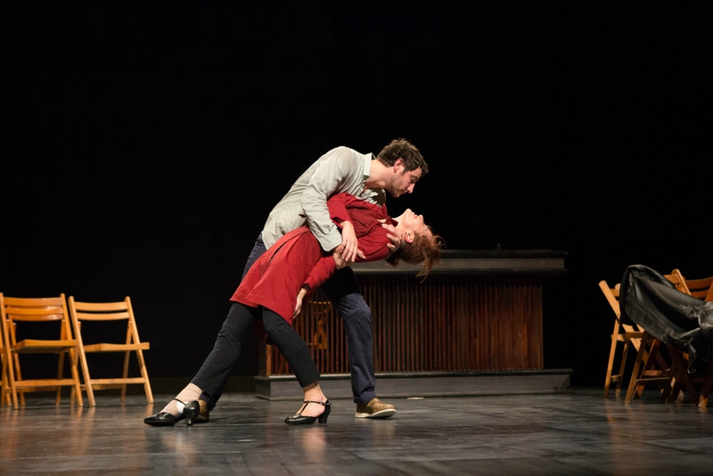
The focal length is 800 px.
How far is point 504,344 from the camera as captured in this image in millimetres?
5320

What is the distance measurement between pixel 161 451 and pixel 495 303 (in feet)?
10.9

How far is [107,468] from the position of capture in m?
2.04

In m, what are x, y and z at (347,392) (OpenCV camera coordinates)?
(-0.06, 1.00, 5.13)

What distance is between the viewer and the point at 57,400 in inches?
213

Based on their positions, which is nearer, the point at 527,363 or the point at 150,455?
the point at 150,455

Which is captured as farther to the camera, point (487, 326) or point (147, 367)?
point (147, 367)

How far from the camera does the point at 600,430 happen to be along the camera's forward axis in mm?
2838

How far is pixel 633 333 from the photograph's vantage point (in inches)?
190

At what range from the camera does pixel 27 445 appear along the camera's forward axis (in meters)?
2.63

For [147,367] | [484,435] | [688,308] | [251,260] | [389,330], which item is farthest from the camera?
[147,367]

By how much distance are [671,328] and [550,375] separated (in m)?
1.26

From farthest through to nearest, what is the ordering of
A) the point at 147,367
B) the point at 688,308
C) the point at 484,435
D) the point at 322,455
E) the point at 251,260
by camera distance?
the point at 147,367 > the point at 688,308 > the point at 251,260 > the point at 484,435 > the point at 322,455

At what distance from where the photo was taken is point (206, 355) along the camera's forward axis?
22.0 feet

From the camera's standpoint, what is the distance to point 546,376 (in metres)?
5.32

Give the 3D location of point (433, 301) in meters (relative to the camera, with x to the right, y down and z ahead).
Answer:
(0.51, 0.42, 5.25)

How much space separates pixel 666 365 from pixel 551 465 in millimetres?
3313

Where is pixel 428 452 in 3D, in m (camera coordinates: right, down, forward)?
(0.20, 0.61, 2.26)

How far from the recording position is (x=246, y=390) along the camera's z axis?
6844mm

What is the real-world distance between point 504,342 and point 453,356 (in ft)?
1.20

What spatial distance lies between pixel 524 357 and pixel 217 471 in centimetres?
371

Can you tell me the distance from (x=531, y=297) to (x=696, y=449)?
121 inches

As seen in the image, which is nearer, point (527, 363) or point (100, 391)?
point (527, 363)
